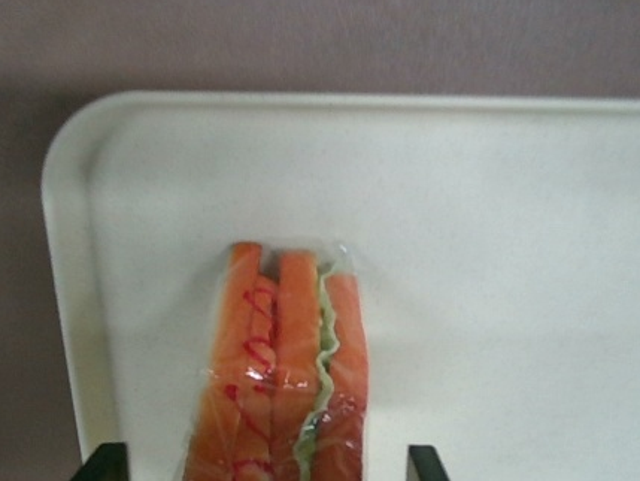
[request] How far is the sandwich at pixel (272, 432) from the cream tray at pixel (549, 286) in millimeters? A rough figure will do. Digits only.
[reply] 124
[request] How far is pixel (170, 333) from pixel (308, 395) in millimeters? A rough figure will do. Digits only.
[reply] 81
[request] How far is pixel (276, 247) from pixel (405, 3) in millimeters? A rough figure will do. Digits only.
[reply] 89
[request] How far is pixel (278, 290) from pixel (324, 378) in millimeters? A rough figure will do. Digits only.
[reply] 41
[request] What distance is the cream tray at pixel (549, 286) from the camera at in millimeters? A rough figure will do. Digits only.
[reply] 214
[request] How far away from the viewer does the sandwich at pixel (272, 432) sit in millimeters? A rough figure will do. Digits only.
[reply] 143
[request] Camera-to-pixel (308, 395) range in millimeters? A rough figure will do. Digits only.
[reply] 149
